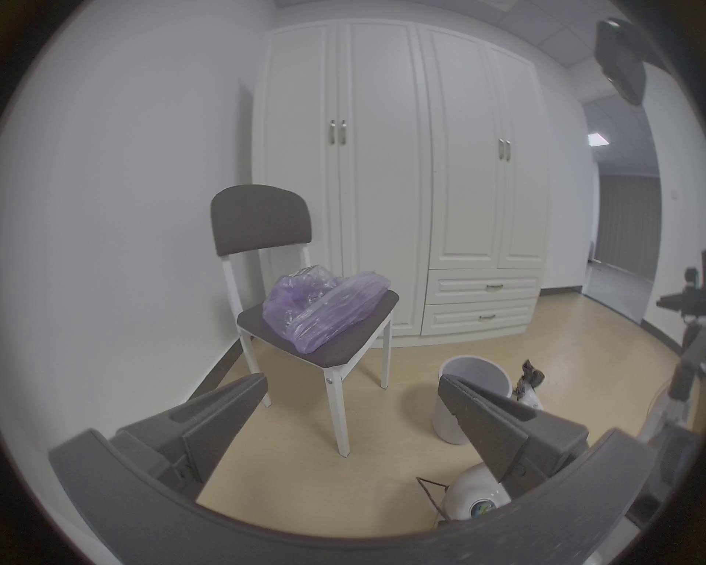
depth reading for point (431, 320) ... 0.946 m
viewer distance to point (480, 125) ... 0.623 m
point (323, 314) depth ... 0.367 m
